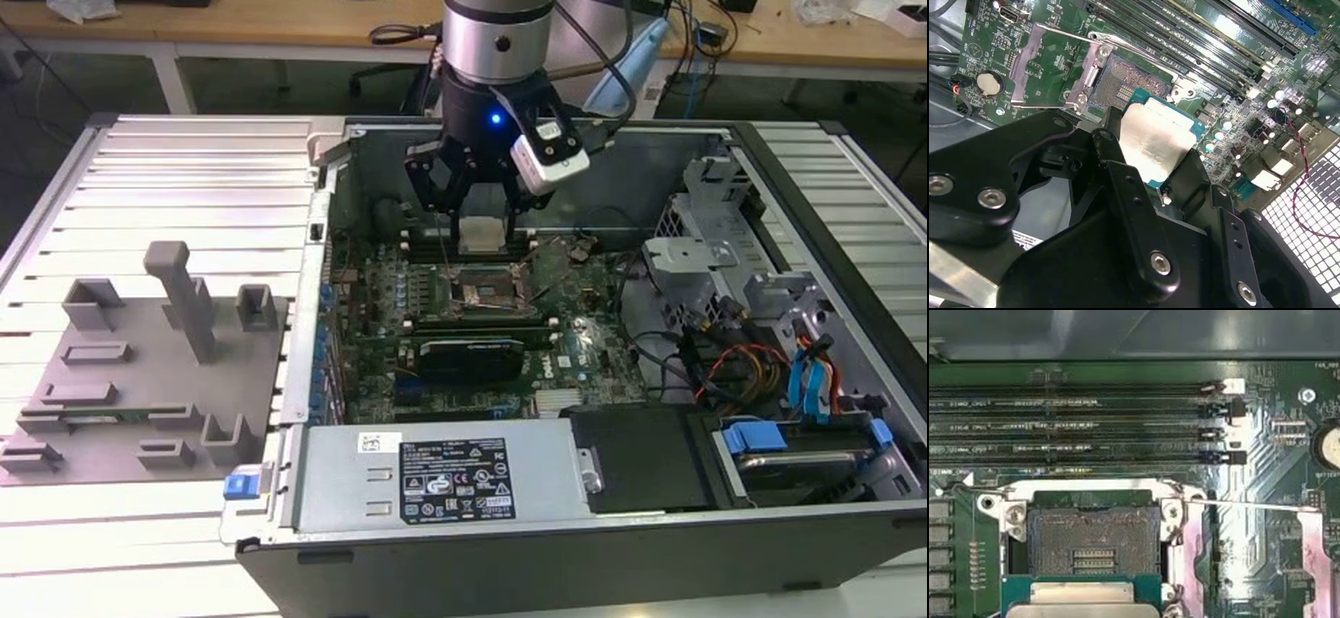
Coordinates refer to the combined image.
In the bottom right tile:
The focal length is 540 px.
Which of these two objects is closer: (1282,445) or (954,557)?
(954,557)

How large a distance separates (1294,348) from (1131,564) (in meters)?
0.118

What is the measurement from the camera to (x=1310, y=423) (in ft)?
0.868

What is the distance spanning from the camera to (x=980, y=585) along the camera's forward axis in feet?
0.785

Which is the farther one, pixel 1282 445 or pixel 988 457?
pixel 1282 445

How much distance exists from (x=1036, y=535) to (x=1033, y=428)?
0.048m

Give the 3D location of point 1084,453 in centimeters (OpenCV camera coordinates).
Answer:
(-2.3, -0.5, 24.5)

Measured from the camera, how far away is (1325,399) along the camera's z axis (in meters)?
0.266

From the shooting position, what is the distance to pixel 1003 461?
23.9 cm

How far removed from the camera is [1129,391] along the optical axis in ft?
0.809

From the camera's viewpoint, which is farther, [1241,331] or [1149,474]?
[1149,474]

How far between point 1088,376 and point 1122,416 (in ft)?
0.078

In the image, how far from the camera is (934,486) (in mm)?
234

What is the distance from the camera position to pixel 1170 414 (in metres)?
0.250

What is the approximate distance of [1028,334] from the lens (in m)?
0.198

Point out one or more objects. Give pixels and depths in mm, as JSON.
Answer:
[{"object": "open socket", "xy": [1092, 540], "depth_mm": 245}]

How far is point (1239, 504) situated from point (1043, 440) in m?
0.095

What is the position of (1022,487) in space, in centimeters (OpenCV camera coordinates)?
(-5.0, 1.0, 24.0)
